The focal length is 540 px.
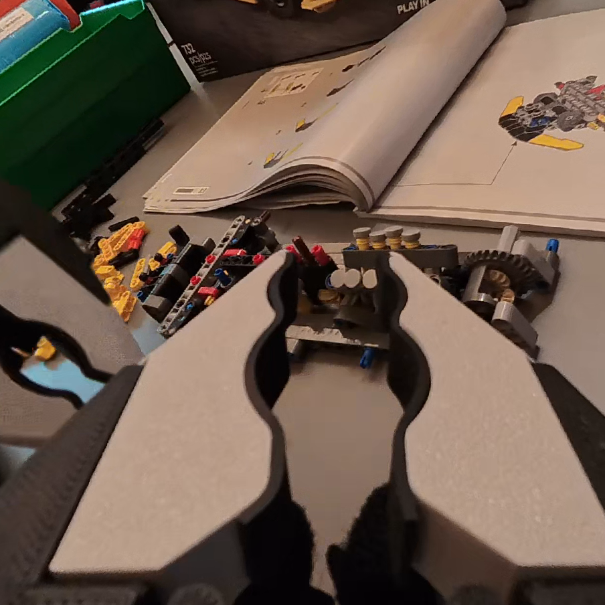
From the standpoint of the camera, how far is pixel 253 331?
0.338 ft

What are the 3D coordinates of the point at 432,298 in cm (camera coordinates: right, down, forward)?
(2.8, -0.1, 11.1)

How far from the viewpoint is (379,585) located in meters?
0.172

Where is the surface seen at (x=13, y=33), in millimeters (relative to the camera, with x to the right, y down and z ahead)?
(-601, -568, 1206)

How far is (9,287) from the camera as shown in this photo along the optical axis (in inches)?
8.09

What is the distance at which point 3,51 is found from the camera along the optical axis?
1.198 metres

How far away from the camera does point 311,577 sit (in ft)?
0.609

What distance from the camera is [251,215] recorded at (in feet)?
1.246

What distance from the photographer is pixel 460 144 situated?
305 millimetres

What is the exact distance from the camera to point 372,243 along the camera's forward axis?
0.768 ft

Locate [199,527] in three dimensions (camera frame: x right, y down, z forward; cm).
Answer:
(-1.2, 2.8, 6.8)

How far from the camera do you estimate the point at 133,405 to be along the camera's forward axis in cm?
8.8
